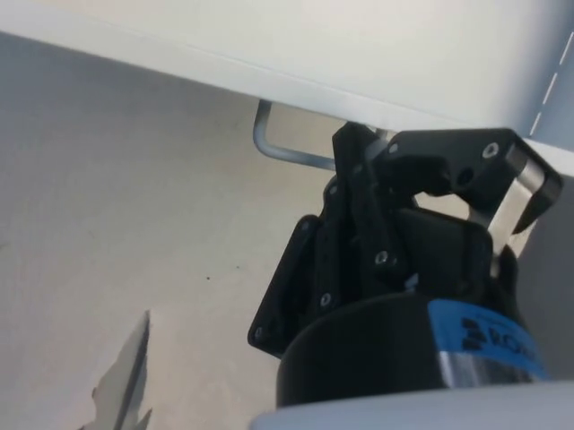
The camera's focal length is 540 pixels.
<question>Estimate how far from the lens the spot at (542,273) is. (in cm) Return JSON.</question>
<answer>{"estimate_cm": 71.0}</answer>
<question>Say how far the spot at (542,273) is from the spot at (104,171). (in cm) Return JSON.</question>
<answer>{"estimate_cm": 54.9}</answer>
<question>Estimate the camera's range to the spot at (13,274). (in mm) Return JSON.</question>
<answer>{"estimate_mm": 522}</answer>
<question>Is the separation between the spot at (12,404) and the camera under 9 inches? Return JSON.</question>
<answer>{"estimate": false}</answer>
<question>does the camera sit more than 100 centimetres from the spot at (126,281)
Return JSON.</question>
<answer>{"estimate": false}</answer>
